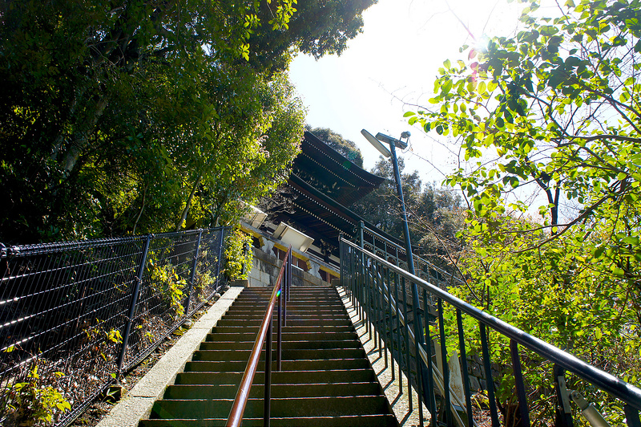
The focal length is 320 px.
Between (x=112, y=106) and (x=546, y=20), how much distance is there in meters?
4.21

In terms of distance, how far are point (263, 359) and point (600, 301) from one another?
3.50 meters

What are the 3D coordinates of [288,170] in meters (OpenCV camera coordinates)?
(-0.94, -1.27, 9.65)

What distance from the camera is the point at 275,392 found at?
2762 millimetres

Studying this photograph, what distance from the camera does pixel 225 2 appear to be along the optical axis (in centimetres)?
427

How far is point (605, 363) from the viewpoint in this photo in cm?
432

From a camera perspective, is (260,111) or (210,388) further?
(260,111)

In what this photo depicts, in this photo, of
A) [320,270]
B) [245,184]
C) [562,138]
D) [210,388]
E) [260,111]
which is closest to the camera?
[562,138]

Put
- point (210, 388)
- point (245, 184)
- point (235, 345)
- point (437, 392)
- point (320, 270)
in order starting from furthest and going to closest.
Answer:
point (320, 270) > point (437, 392) > point (245, 184) > point (235, 345) > point (210, 388)

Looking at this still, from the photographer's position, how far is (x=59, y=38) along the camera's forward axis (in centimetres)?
331

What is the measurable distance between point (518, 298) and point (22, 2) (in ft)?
21.8

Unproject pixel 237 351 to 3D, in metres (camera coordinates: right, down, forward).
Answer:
(-0.91, 1.52, 3.58)

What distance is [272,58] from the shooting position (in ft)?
33.0

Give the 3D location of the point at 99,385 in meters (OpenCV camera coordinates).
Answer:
(-1.83, 1.42, 2.69)

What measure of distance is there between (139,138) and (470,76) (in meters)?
3.43

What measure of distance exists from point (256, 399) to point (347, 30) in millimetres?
11914

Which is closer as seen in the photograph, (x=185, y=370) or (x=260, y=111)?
(x=185, y=370)

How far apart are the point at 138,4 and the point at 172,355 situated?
3778 mm

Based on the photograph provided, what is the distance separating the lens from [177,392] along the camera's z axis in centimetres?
287

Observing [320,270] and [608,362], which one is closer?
[608,362]

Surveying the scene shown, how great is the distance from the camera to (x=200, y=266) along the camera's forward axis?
17.4ft

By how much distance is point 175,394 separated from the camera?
2.86 meters

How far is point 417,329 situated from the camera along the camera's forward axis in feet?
12.9
